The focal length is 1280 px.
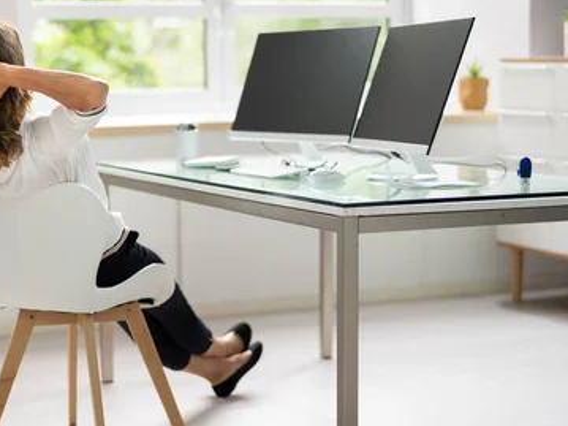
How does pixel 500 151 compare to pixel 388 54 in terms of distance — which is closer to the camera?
pixel 388 54

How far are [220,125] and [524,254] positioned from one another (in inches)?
61.5

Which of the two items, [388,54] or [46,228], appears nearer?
[46,228]

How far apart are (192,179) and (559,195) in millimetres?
1003

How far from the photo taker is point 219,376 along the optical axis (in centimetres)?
391

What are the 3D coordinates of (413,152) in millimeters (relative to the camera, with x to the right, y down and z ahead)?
(331, -154, 3285)

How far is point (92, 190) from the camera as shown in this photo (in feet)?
10.1

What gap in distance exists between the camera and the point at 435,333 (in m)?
4.91

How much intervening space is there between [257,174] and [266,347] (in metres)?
1.28

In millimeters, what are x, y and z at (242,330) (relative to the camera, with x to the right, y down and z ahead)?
(-130, 369, 4039)

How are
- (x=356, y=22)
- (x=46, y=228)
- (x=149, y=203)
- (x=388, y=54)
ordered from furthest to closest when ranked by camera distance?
(x=356, y=22) → (x=149, y=203) → (x=388, y=54) → (x=46, y=228)

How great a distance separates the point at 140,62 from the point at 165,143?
76cm

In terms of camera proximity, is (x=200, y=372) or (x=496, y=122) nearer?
(x=200, y=372)

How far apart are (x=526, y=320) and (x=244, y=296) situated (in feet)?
3.77

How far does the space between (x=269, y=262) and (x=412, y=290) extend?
2.23ft

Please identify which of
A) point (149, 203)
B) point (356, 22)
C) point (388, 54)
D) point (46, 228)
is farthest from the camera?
point (356, 22)

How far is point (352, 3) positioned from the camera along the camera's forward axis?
6.21 metres

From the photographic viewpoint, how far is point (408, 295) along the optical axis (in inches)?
223

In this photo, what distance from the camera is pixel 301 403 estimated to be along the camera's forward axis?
12.7ft

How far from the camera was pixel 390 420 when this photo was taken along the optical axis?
3.69 metres

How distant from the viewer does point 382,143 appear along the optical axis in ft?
11.3

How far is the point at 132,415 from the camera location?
3727 mm

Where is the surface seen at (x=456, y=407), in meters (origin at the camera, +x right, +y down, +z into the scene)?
(0.51, 0.57, 3.83)
